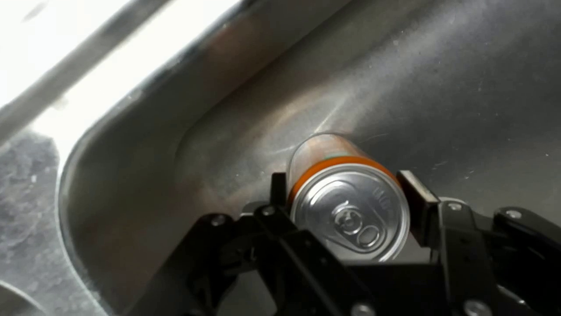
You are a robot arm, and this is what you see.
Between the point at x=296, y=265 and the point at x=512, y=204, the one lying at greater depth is the point at x=512, y=204.
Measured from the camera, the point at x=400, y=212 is 14.6 centimetres away.
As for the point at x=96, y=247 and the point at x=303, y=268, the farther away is the point at x=96, y=247.
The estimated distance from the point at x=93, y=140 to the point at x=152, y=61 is 3.7 centimetres.
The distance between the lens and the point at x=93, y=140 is 11.8 centimetres.
